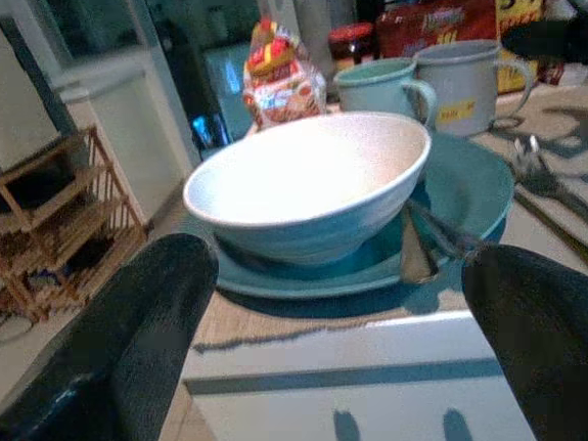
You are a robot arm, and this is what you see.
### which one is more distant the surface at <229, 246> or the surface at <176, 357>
surface at <229, 246>

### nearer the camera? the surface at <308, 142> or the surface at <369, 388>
surface at <369, 388>

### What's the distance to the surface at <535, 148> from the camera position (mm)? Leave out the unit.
317

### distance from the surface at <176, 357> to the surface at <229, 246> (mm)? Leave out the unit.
206

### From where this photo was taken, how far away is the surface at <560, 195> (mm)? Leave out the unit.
284

